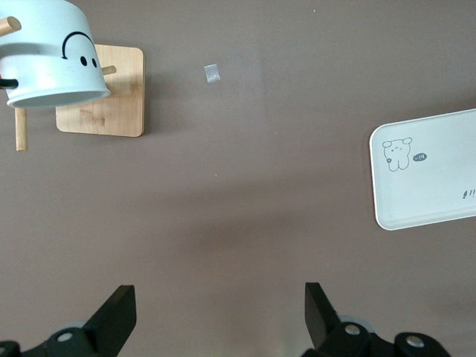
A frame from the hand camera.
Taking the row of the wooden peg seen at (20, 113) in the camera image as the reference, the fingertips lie below it.
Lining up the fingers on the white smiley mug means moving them 0.16 m to the left and 0.17 m up.
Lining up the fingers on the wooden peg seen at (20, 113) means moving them 0.23 m to the left and 0.12 m up.
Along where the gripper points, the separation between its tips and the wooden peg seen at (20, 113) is 0.16 m.
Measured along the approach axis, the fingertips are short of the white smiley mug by 0.11 m.
